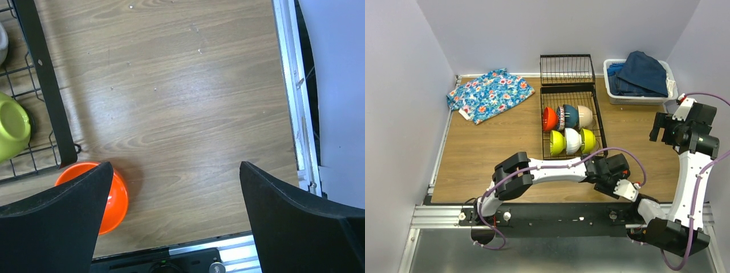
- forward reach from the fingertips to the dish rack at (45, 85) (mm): 177
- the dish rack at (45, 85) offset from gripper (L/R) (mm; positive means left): +187
